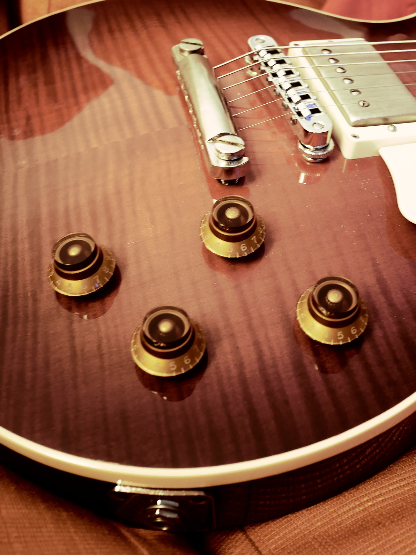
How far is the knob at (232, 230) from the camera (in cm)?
22.5
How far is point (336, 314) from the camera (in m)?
0.199
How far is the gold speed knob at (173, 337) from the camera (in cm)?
20.1
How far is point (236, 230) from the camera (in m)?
0.218
